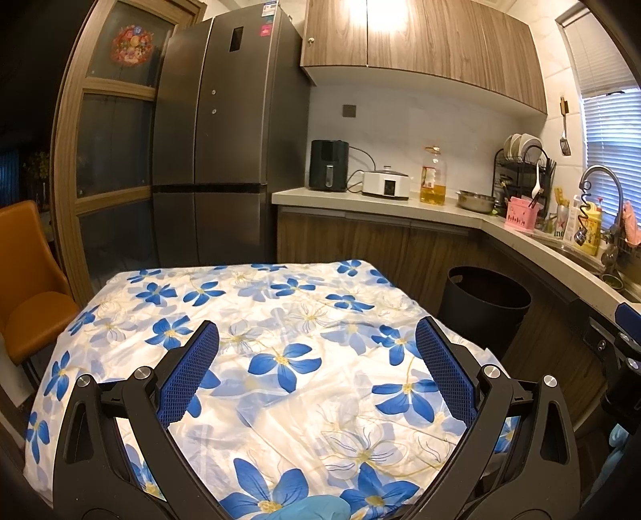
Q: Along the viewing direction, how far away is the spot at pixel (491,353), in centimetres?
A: 31.8 centimetres
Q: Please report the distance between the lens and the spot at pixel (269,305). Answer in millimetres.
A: 467 millimetres
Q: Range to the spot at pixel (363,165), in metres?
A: 1.482 metres
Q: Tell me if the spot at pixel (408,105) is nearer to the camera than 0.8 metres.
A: no
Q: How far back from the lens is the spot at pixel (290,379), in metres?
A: 0.298 metres
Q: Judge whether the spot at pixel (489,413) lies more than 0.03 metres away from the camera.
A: yes
